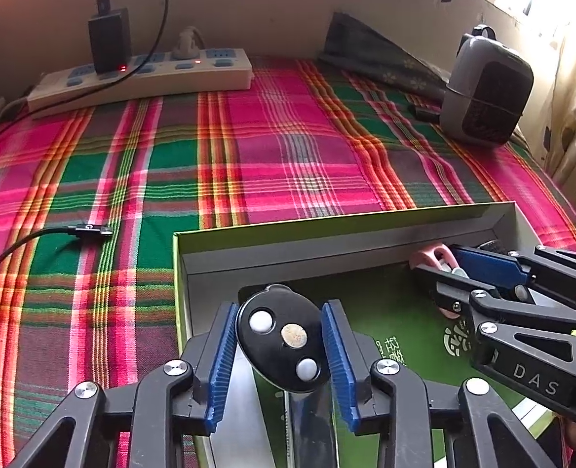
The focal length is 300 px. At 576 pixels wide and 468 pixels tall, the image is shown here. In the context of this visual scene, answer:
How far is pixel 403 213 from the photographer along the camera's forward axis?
16.2 cm

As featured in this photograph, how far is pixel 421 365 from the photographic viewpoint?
0.141 meters

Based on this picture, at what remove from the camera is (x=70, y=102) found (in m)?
0.237

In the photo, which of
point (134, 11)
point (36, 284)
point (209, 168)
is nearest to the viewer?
point (36, 284)

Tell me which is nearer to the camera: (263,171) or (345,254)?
(345,254)

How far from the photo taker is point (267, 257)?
15.6 centimetres

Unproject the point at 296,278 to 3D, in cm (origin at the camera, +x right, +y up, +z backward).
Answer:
(0.5, -2.4, -16.3)

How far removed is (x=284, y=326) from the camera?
106mm

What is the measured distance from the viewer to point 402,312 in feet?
0.524

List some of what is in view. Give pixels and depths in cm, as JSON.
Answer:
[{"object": "power strip", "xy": [140, 78], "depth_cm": 25.2}, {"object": "grey heater", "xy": [485, 93], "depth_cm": 25.5}, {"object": "shiny dark bar", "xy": [312, 434], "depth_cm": 10.6}, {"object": "shallow green-lined box", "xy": [328, 226], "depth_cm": 15.2}]

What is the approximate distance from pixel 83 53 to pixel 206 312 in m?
0.392

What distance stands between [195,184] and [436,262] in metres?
0.160

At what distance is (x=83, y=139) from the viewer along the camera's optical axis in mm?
216

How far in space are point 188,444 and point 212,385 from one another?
0.064 m

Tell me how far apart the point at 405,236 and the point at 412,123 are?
207 mm

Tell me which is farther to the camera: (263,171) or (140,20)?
(140,20)

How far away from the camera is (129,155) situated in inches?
8.22

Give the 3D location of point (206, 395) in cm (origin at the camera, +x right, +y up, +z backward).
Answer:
(-2.1, -4.3, -7.0)
